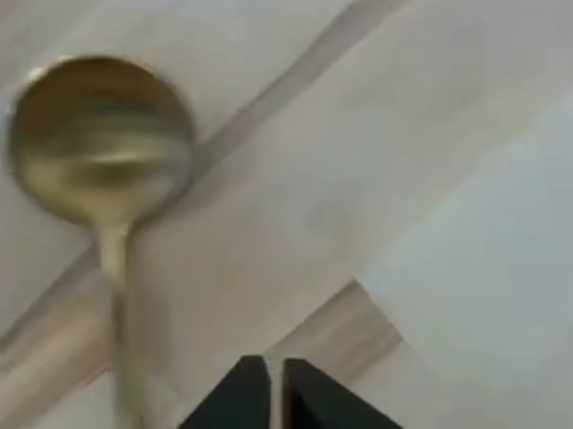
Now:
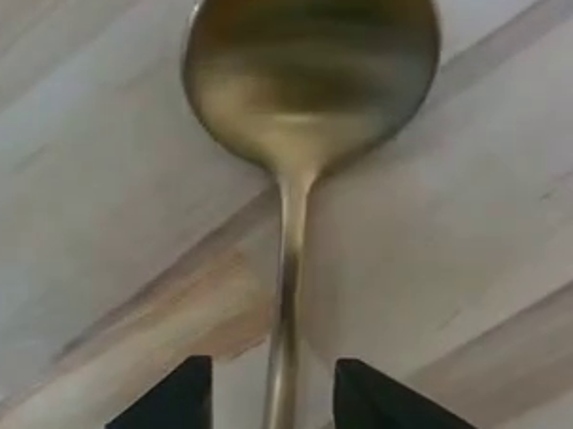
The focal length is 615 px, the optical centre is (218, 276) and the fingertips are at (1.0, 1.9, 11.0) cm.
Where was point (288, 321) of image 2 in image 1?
[125, 349]
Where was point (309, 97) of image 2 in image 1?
[110, 169]
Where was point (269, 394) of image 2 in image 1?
[119, 415]
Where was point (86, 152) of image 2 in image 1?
out of view
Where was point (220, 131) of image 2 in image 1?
[46, 201]
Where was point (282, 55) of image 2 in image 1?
[82, 141]
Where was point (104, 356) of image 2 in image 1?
out of view
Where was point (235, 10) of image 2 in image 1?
[41, 112]
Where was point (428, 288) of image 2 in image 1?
[235, 306]
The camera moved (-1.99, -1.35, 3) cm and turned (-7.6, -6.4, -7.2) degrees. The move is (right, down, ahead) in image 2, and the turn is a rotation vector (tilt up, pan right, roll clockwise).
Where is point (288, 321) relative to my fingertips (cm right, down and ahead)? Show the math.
Match in image 1: (125, 349)
Lens distortion: small
Without the rotation = (125, 349) rotated by (7.6, 6.4, 7.2) degrees = (191, 259)
Shift in x = 191 - 288 = -97 px
Pixels from centre = 191 - 218 = -27 px
Depth = (focal length * move right - pixels from centre * move ahead) / shift = (615 * (-1.99) - (-27) * 3) / (-97) = (-1223.85 - (-81)) / (-97) = -1142.85 / (-97) = 11.8 cm
Right of the camera = (x - centre x) * depth / focal length = (288 - 218) * 11.8 / 615 = 1.3 cm
Down from the camera = (y - centre y) * depth / focal length = (321 - 276) * 11.8 / 615 = 0.9 cm
From the fingertips = (right, down, depth) - fingertips = (1.3, 0.9, 11.8) - (1.0, 1.9, 11.0) = (0.3, -1.0, 0.8) cm
Would the fingertips close on that exact spot? maybe
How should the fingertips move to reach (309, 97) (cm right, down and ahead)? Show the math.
Match in image 1: (110, 169)
Lens distortion: small
Without the rotation = (110, 169) rotated by (7.6, 6.4, 7.2) degrees = (197, 76)
Shift in x = 197 - 309 = -112 px
Pixels from centre = 197 - 218 = -21 px
Depth = (focal length * move right - pixels from centre * move ahead) / shift = (615 * (-1.99) - (-21) * 3) / (-112) = (-1223.85 - (-63)) / (-112) = -1160.85 / (-112) = 10.4 cm
Right of the camera = (x - centre x) * depth / focal length = (309 - 218) * 10.4 / 615 = 1.5 cm
Down from the camera = (y - centre y) * depth / focal length = (97 - 276) * 10.4 / 615 = -3.0 cm
From the fingertips = (right, down, depth) - fingertips = (1.5, -3.0, 10.4) - (1.0, 1.9, 11.0) = (0.5, -4.9, -0.6) cm
Would the fingertips close on that exact spot? no
